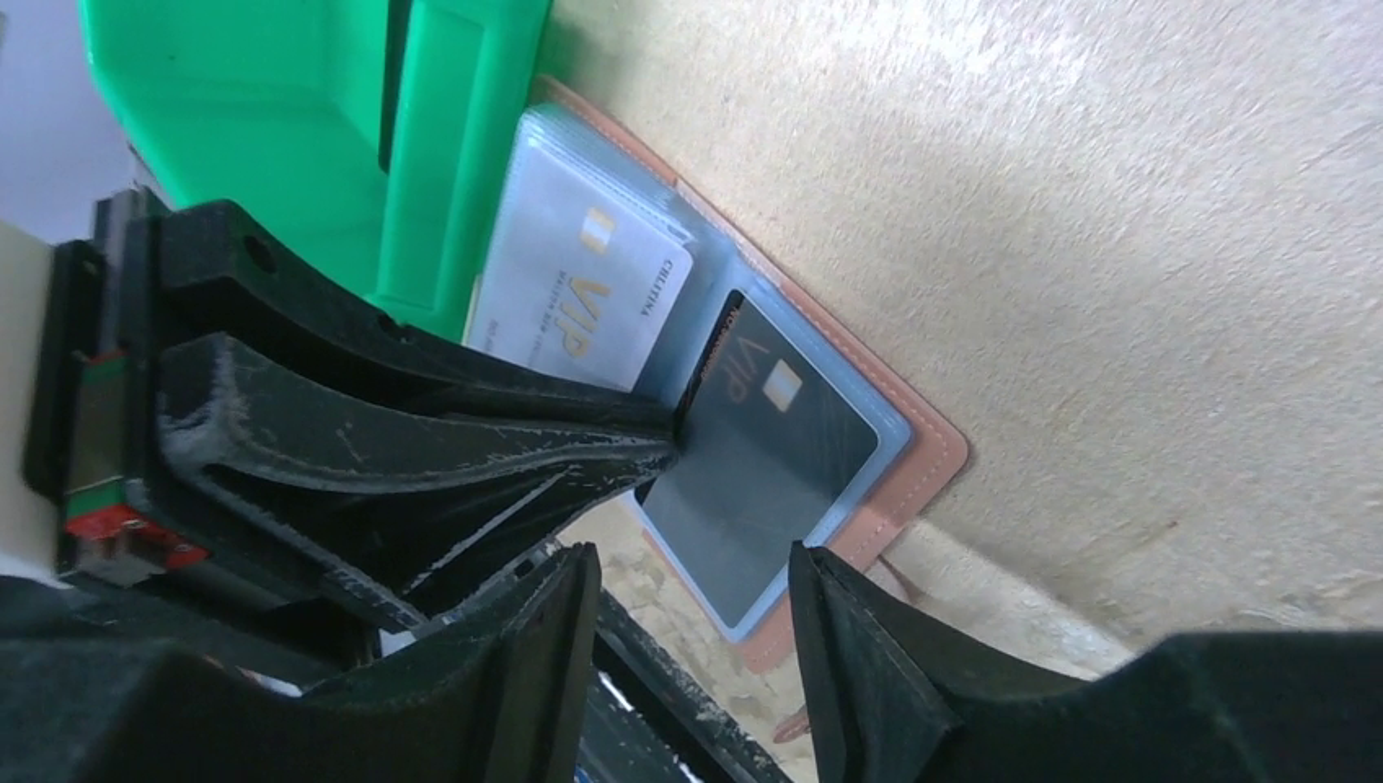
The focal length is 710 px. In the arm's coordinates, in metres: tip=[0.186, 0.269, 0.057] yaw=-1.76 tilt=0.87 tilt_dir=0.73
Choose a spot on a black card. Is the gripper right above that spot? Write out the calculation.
Black card: pixel (780, 441)
Spot straight below the gripper: (802, 472)
Offset right in the picture ≈ -0.007 m
Offset up in the picture ≈ 0.007 m
Picture right, in the arm's axes = (cos(yaw), sin(yaw)) = (cos(-1.76), sin(-1.76)) = (-0.188, -0.982)
Picture up, in the arm's axes = (-sin(yaw), cos(yaw)) = (0.982, -0.188)
Move = offset right · picture right + offset up · picture up = -0.007 · (-0.188, -0.982) + 0.007 · (0.982, -0.188) = (0.008, 0.006) m
New position = tip + move = (0.186, 0.269) + (0.008, 0.006) = (0.194, 0.275) m
Length of the move = √(0.008² + 0.006²) = 0.010 m
Lined up (within 0.02 m)? 0.010 < 0.02, so yes
